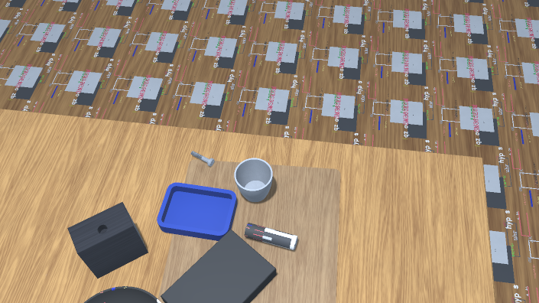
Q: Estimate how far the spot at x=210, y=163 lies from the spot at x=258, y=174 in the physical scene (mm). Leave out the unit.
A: 71
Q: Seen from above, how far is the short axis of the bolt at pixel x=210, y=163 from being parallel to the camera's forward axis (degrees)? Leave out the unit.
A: 31
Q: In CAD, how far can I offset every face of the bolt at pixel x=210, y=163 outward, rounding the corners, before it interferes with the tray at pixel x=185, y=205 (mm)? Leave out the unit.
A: 39
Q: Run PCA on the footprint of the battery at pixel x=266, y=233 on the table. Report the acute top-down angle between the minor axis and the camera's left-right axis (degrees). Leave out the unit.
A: 69
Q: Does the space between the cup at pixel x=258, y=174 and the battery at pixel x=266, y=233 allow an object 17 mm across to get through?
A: Yep
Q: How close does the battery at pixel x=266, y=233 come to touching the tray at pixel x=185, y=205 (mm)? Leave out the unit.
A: 20
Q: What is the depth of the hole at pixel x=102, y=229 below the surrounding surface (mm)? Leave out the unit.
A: 10
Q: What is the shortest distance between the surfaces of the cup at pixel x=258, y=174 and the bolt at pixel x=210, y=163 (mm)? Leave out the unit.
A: 53
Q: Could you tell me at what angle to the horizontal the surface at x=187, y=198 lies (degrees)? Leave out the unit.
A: 0
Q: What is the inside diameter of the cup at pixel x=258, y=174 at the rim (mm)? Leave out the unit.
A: 45
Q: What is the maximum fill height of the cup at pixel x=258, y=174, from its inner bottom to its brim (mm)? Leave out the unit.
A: 41
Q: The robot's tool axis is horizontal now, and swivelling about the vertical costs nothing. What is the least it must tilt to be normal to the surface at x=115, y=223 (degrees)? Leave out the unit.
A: 90
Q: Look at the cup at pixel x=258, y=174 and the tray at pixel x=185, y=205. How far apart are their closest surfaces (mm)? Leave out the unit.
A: 7
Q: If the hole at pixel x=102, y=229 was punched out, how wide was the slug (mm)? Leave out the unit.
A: 11
